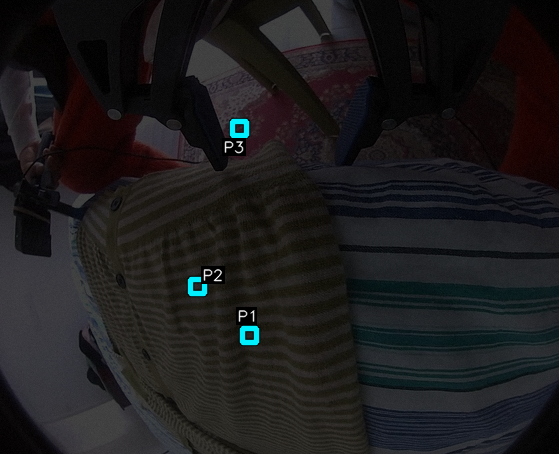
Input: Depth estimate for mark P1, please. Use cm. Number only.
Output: 8.3
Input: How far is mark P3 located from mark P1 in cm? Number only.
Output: 64.5
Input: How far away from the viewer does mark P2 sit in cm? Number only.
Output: 9.3
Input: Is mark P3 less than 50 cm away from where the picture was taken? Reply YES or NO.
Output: NO
